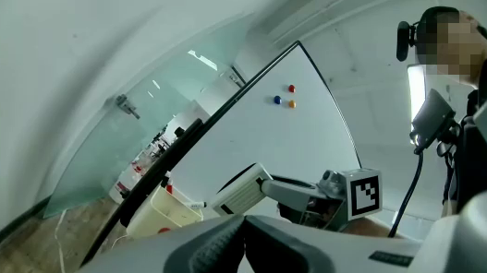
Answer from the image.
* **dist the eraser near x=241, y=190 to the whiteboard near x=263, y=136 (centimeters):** 23.8
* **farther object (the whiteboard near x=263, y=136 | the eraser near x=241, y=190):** whiteboard
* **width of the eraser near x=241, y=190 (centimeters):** 5.7
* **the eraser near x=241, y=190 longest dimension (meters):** 0.107
